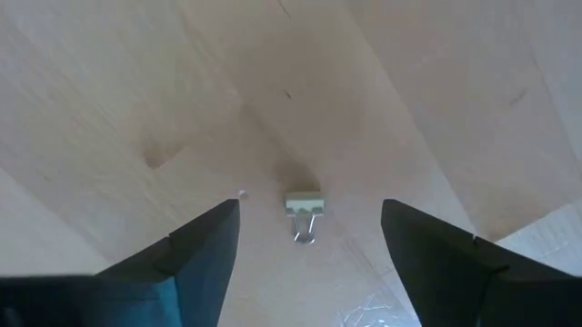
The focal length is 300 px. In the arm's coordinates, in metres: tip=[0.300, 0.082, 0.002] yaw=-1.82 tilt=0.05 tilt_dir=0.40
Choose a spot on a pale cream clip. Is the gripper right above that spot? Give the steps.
Pale cream clip: pixel (303, 203)
Spot straight below the gripper: (317, 200)
Gap right in the picture ~ -0.006 m
Gap up in the picture ~ -0.001 m
Picture right, in the arm's axes = (cos(yaw), sin(yaw)) = (cos(-1.82), sin(-1.82)) = (-0.247, -0.969)
Picture up, in the arm's axes = (-sin(yaw), cos(yaw)) = (0.969, -0.247)
Move = gap right * picture right + gap up * picture up = -0.006 * (-0.247, -0.969) + (-0.001) * (0.969, -0.247) = (0.001, 0.006) m
New position = tip + move = (0.300, 0.082) + (0.001, 0.006) = (0.301, 0.088) m
Length of the move = sqrt(0.001**2 + 0.006**2) = 0.006 m
Lined up (within 0.02 m)? 0.006 < 0.02, so yes
